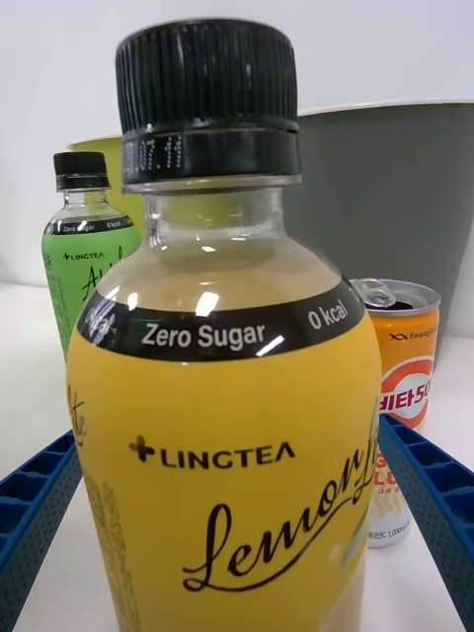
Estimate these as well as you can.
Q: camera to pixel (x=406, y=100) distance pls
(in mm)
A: 397 millimeters.
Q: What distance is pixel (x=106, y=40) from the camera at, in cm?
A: 52.2 centimeters.
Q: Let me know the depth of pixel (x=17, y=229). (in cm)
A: 75.0 centimeters.
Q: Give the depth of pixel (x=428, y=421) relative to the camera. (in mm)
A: 304 millimeters.
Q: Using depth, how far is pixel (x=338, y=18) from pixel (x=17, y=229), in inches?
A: 25.7 inches.
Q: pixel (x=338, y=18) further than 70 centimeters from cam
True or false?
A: False.
